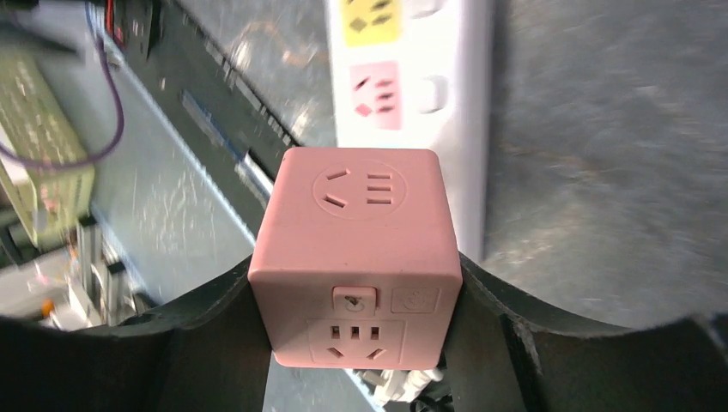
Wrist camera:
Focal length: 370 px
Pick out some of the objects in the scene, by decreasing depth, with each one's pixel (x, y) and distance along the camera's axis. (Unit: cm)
1. purple cable: [30, 164]; 53.1 cm
2. white plastic connector: [391, 385]; 25.7 cm
3. white power strip: [407, 74]; 17.6 cm

